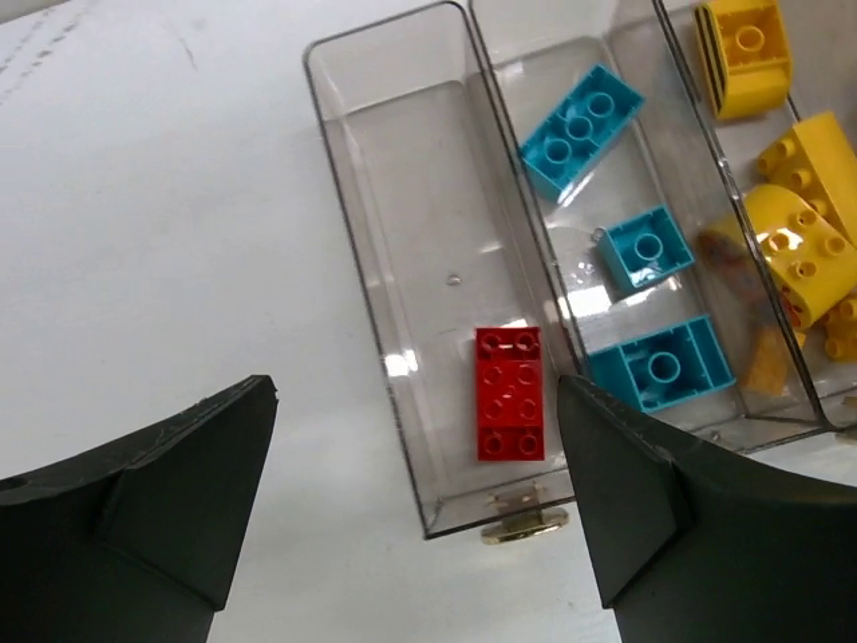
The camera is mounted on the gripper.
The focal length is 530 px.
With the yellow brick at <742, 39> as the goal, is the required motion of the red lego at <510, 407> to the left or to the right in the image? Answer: right
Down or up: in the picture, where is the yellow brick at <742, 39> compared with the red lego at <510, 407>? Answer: up
